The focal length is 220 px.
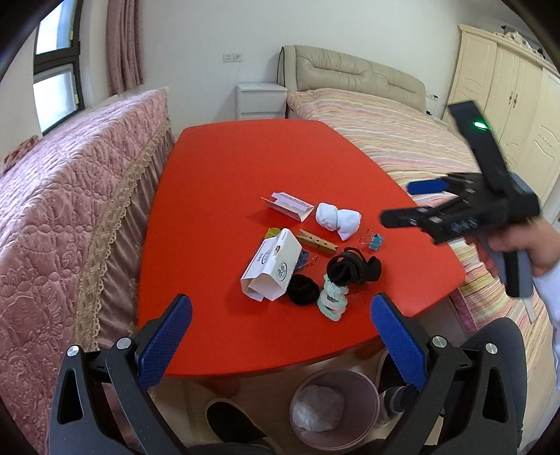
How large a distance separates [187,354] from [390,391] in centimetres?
59.1

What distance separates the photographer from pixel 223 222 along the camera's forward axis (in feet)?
1.067

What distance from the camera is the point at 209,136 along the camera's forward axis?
568 mm

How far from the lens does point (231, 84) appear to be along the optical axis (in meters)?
1.469

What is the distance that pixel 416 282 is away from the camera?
0.272 m

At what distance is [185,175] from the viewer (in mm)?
412

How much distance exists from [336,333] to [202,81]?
196.8cm

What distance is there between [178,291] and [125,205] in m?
0.195

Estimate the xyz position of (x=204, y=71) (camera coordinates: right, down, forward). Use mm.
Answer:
(-646, -1373, 1316)

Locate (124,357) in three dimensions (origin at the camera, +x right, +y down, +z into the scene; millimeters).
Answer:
(-59, 45, 55)

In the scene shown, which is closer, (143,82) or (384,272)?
(384,272)

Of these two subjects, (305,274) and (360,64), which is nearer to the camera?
(305,274)

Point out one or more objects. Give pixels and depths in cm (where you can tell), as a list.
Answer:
- wooden clothespin (316, 241): 29.7 cm
- opened white carton (271, 265): 20.7 cm
- folded paper packet (288, 207)
- pale green hair tie (332, 298)
- red table (216, 182): 40.2 cm
- black scrunchie (302, 289): 23.4 cm

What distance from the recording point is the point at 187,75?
1.286m

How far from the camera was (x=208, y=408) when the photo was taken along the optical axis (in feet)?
1.449

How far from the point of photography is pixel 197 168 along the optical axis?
1.433 feet

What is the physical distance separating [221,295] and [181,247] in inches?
3.95

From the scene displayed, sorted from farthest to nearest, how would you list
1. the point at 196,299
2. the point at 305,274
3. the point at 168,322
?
the point at 305,274
the point at 196,299
the point at 168,322
